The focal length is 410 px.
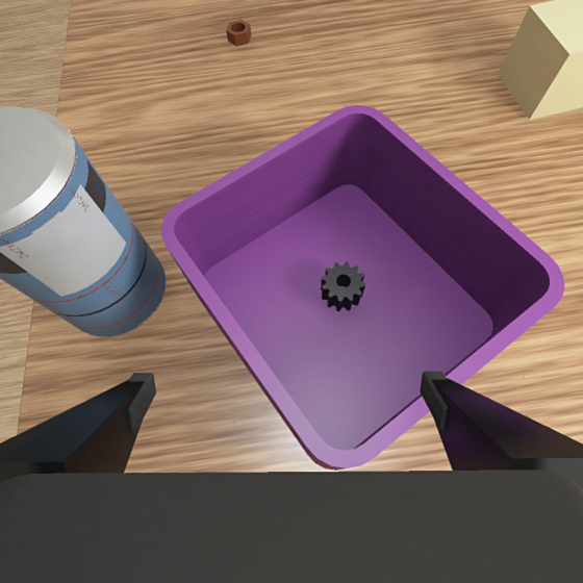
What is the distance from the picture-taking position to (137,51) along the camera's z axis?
1.206 ft

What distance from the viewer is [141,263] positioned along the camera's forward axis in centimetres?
22.5

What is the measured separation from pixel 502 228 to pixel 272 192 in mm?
128

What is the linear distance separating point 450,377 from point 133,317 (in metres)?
0.176

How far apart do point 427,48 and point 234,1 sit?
0.621 ft

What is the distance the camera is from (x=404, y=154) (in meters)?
0.230

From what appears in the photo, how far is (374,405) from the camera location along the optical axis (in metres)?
0.230

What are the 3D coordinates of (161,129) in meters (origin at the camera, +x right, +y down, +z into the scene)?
(-0.104, -0.130, 0.327)

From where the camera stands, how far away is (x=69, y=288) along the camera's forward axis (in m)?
0.192

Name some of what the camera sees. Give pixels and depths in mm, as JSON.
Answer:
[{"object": "gear", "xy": [343, 279], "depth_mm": 252}, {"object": "bin", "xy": [407, 260], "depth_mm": 267}, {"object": "can", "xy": [70, 231], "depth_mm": 168}, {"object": "cube", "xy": [547, 59], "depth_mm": 286}, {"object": "nut", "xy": [238, 32], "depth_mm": 357}]

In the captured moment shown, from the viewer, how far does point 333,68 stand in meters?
0.349

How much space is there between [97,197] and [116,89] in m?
0.225

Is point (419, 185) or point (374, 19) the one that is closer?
point (419, 185)

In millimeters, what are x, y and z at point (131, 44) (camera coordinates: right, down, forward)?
(-146, -226, 372)

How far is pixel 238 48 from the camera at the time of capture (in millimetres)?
364

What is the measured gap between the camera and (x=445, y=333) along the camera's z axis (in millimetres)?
245

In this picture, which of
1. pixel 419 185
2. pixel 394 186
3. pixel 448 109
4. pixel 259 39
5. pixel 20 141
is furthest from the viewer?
pixel 259 39

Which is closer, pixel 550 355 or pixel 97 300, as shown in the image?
pixel 97 300
